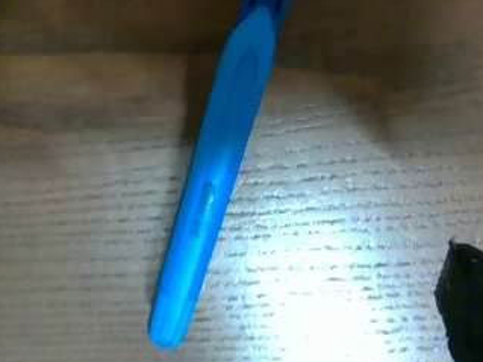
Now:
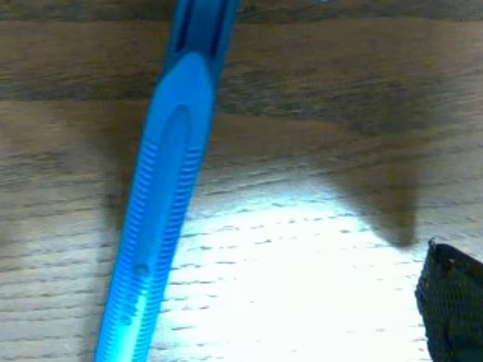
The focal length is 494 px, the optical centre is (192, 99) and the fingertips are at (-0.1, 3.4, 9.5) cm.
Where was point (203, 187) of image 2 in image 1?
[258, 130]
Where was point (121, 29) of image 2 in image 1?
out of view
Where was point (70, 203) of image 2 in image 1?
[146, 141]
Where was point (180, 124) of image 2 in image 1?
[249, 64]
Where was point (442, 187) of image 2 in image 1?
[463, 136]
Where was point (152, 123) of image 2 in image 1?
[225, 63]
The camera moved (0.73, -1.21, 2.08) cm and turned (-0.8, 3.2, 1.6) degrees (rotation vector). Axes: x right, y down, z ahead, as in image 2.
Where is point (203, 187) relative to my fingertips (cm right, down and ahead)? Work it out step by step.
In image 1: (258, 130)
Lens distortion: small
Corrected for the turn = (258, 130) rotated by (0.8, -3.2, -1.6) degrees = (231, 121)
Shift in y = 121 - 187 = -66 px
Pixels from centre = 121 - 99 = 22 px
Depth = (focal length · move down - pixels from centre · move ahead) / shift = (494 · (-1.21) - 22 · 2.08) / (-66) = (-597.74 - 45.76) / (-66) = -643.5 / (-66) = 9.8 cm
Right of the camera = (x - centre x) · depth / focal length = (203 - 192) · 9.8 / 494 = 0.2 cm
Down from the camera = (y - centre y) · depth / focal length = (187 - 99) · 9.8 / 494 = 1.7 cm
Offset = (right, down, depth) - fingertips = (0.2, 1.7, 9.8) - (-0.1, 3.4, 9.5) = (0.3, -1.7, 0.3) cm
Would the fingertips close on that exact spot? maybe
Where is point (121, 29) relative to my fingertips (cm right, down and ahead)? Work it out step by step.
In image 1: out of view, so can't triangulate
Estimated depth ≈ 9.1 cm
Right of the camera = (x - centre x) · depth / focal length = (121 - 192) · 9.1 / 494 = -1.3 cm
Down from the camera = (y - centre y) · depth / focal length = (29 - 99) · 9.1 / 494 = -1.3 cm
Offset = (right, down, depth) - fingertips = (-1.3, -1.3, 9.1) - (-0.1, 3.4, 9.5) = (-1.2, -4.7, -0.4) cm
Would the fingertips close on that exact spot? no
